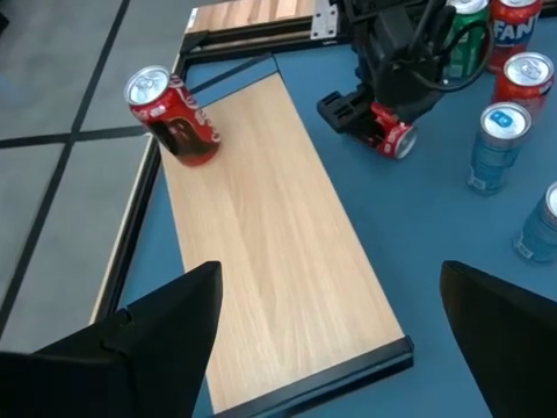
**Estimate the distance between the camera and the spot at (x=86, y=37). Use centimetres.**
255.0 centimeters

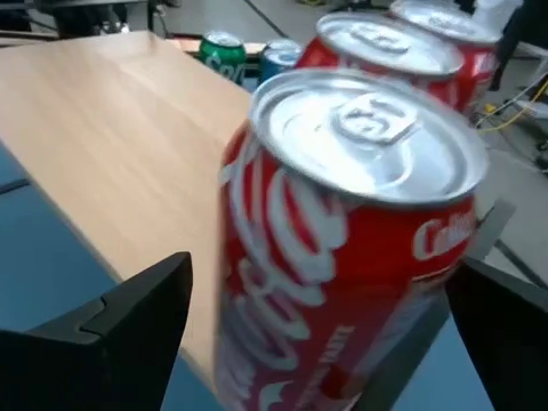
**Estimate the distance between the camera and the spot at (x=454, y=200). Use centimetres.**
7.1 centimeters

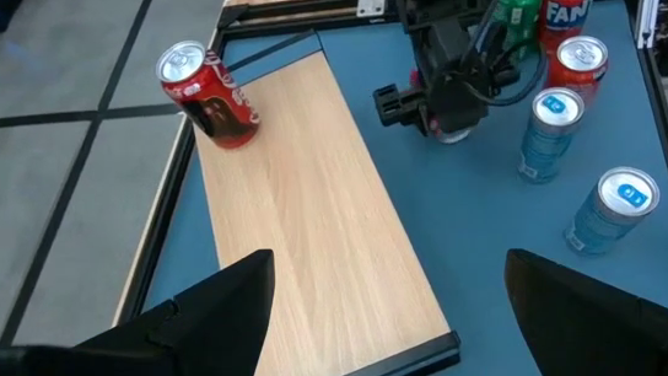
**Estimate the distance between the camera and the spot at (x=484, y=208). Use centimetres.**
55.0 centimeters

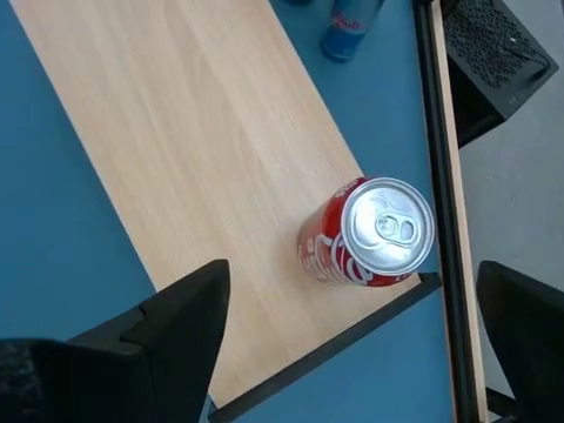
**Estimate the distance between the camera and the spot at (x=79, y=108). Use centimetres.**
31.7 centimeters

